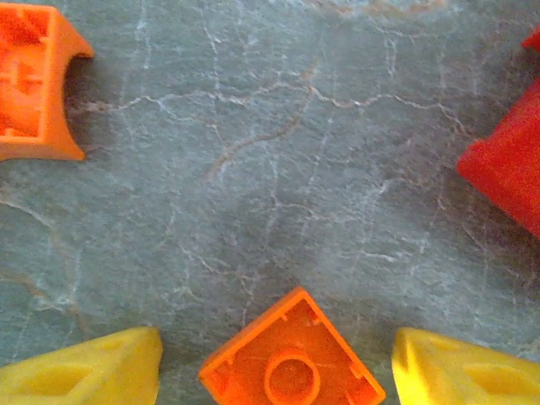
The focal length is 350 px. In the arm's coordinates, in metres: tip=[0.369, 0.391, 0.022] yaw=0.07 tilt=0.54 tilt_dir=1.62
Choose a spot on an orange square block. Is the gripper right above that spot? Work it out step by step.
Orange square block: at (292, 373)
Going straight down, the gripper lands at: (276, 344)
Gap right in the picture ≈ 0.004 m
Gap up in the picture ≈ -0.005 m
Picture right, in the arm's axes = (cos(yaw), sin(yaw)) = (cos(0.07), sin(0.07)) = (0.998, 0.070)
Picture up, in the arm's axes = (-sin(yaw), cos(yaw)) = (-0.070, 0.998)
Move = gap right × picture right + gap up × picture up = 0.004 × (0.998, 0.070) + (-0.005) × (-0.070, 0.998) = (0.004, -0.005) m
New position = tip + move = (0.369, 0.391) + (0.004, -0.005) = (0.373, 0.386) m
Distance to move = √(0.004² + (-0.005)²) = 0.006 m
Lined up (within 0.02 m)? 0.006 < 0.02, so yes
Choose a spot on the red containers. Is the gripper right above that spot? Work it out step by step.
Red containers: at (523, 171)
Going straight down, the gripper lands at: (276, 344)
Gap right in the picture ≈ 0.046 m
Gap up in the picture ≈ 0.040 m
Picture right, in the arm's axes = (cos(yaw), sin(yaw)) = (cos(0.07), sin(0.07)) = (0.998, 0.070)
Picture up, in the arm's axes = (-sin(yaw), cos(yaw)) = (-0.070, 0.998)
Move = gap right × picture right + gap up × picture up = 0.046 × (0.998, 0.070) + 0.040 × (-0.070, 0.998) = (0.043, 0.043) m
New position = tip + move = (0.369, 0.391) + (0.043, 0.043) = (0.412, 0.434) m
Distance to move = √(0.043² + 0.043²) = 0.061 m
Lined up (within 0.02 m)? 0.061 ≥ 0.02, so no
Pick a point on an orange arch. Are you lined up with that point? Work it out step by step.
Orange arch: at (25, 81)
Going straight down, the gripper lands at: (276, 344)
Gap right in the picture ≈ -0.059 m
Gap up in the picture ≈ 0.064 m
Picture right, in the arm's axes = (cos(yaw), sin(yaw)) = (cos(0.07), sin(0.07)) = (0.998, 0.070)
Picture up, in the arm's axes = (-sin(yaw), cos(yaw)) = (-0.070, 0.998)
Move = gap right × picture right + gap up × picture up = -0.059 × (0.998, 0.070) + 0.064 × (-0.070, 0.998) = (-0.063, 0.060) m
New position = tip + move = (0.369, 0.391) + (-0.063, 0.060) = (0.306, 0.451) m
Distance to move = √((-0.063)² + 0.060²) = 0.087 m
Lined up (within 0.02 m)? 0.087 ≥ 0.02, so no
